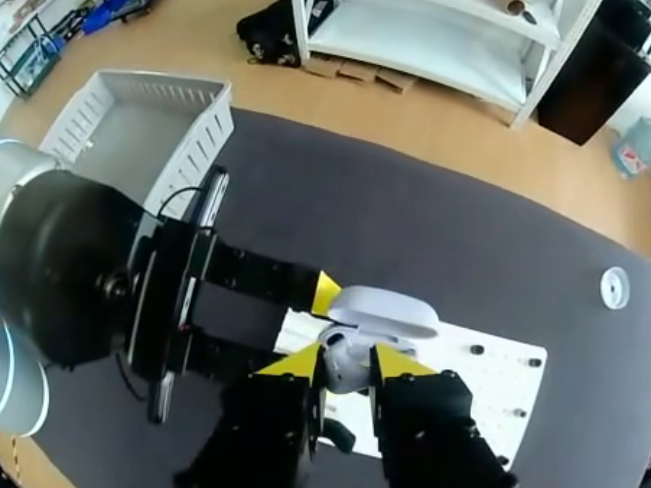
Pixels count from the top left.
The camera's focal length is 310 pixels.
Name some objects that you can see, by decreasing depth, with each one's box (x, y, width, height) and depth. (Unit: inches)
1. cardboard box: [305, 55, 39, 23], 54.1 in
2. cardboard box: [338, 59, 39, 25], 53.6 in
3. cardboard box: [375, 68, 41, 26], 53.4 in
4. white metal shelf: [309, 1, 218, 110], 51.0 in
5. white plastic basket: [40, 69, 194, 149], 14.9 in
6. white board: [276, 312, 271, 150], 11.1 in

